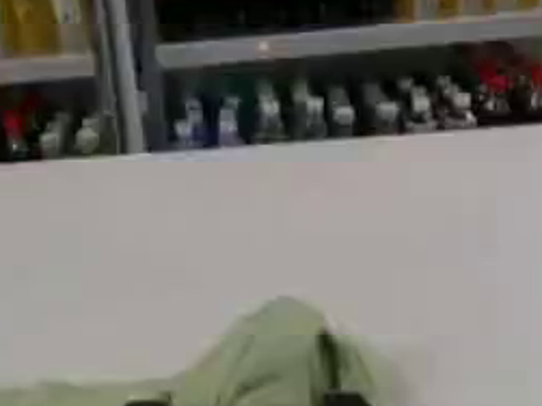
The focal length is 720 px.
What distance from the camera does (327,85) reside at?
5.024 feet

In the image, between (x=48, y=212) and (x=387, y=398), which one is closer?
(x=387, y=398)

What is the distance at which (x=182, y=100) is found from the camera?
1475 millimetres

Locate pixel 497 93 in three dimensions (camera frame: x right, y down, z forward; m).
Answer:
(0.415, -0.198, 1.363)

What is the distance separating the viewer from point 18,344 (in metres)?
0.37

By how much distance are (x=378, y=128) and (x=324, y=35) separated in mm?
203

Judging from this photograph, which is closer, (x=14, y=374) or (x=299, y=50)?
(x=14, y=374)

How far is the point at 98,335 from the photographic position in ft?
1.24

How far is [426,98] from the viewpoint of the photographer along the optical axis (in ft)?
4.58

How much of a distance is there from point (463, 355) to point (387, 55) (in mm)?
1297

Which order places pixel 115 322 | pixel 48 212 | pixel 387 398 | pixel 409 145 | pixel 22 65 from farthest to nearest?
pixel 22 65 > pixel 409 145 > pixel 48 212 > pixel 115 322 > pixel 387 398

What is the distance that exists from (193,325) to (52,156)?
103.5cm

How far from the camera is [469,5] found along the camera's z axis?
4.271 ft

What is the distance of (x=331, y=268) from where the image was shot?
434mm

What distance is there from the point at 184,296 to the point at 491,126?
1098mm

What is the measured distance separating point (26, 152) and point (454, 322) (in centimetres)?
111.9

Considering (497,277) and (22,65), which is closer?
(497,277)

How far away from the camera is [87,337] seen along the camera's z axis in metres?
0.38

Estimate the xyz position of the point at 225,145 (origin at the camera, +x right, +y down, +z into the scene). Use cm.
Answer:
(-8.7, -10.5, 135.1)

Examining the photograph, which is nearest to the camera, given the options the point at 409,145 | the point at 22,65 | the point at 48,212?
the point at 48,212

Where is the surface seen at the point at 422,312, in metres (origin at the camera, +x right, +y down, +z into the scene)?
(0.081, 0.059, 0.388)

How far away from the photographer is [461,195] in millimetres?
513
